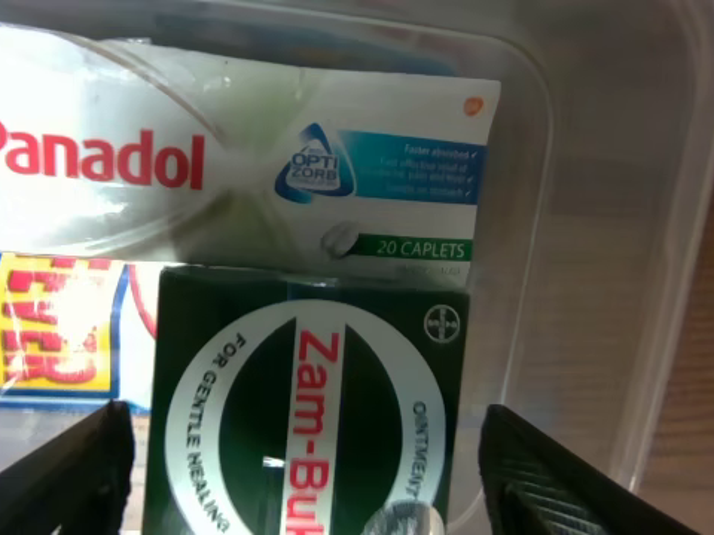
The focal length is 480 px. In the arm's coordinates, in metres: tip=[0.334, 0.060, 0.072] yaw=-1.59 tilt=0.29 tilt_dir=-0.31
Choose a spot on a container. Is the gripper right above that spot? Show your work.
Container: at (613, 69)
Spot straight below the gripper: (301, 418)
Error right in the picture: about 0.115 m
Error up in the picture: about 0.091 m
Picture right, in the arm's axes = (cos(yaw), sin(yaw)) = (cos(-1.59), sin(-1.59)) = (-0.019, -1.000)
Picture up, in the arm's axes = (-sin(yaw), cos(yaw)) = (1.000, -0.019)
Move = error right * picture right + error up * picture up = 0.115 * (-0.019, -1.000) + 0.091 * (1.000, -0.019) = (0.089, -0.117) m
Goal = tip + move = (0.334, 0.060) + (0.089, -0.117) = (0.423, -0.057) m
Distance to move = sqrt(0.089^2 + (-0.117)^2) = 0.147 m
Lined up (within 0.02 m)? 0.147 >= 0.02, so no
